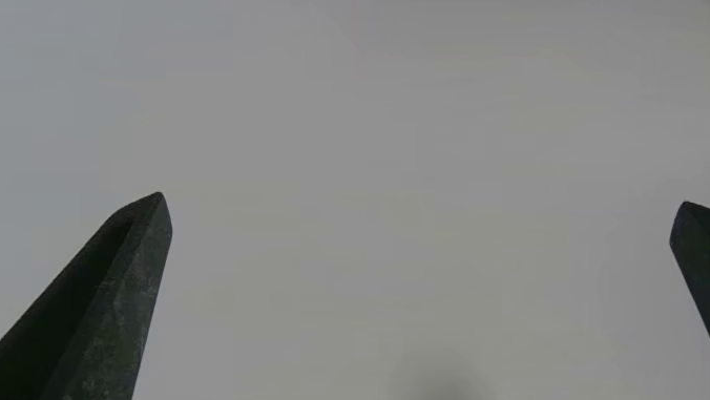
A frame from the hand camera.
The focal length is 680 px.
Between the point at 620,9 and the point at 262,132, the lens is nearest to the point at 262,132.
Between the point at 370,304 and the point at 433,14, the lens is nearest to the point at 370,304.
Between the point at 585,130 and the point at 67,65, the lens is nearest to the point at 585,130.
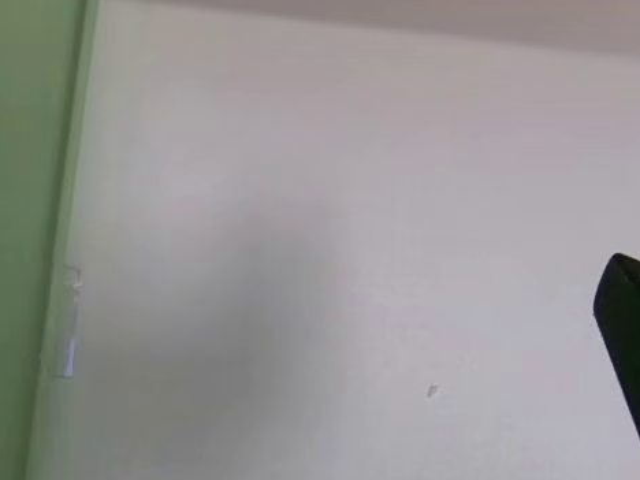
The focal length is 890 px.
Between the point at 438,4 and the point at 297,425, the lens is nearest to the point at 297,425.
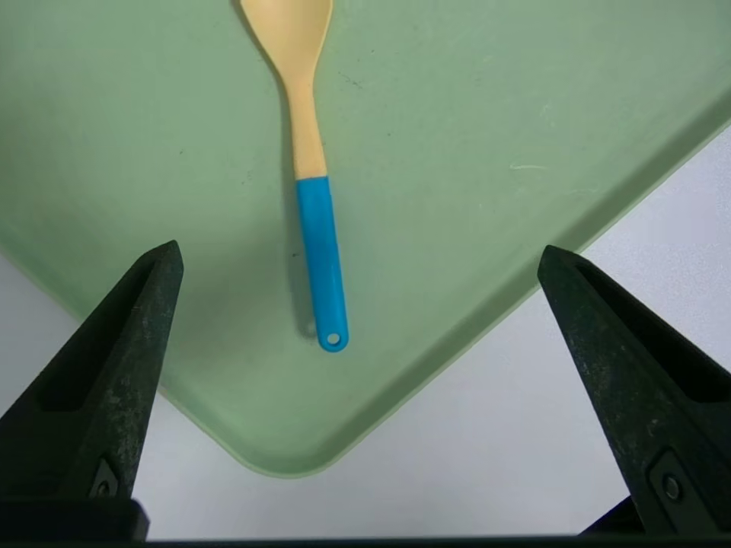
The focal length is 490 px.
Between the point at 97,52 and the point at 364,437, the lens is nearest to the point at 97,52.
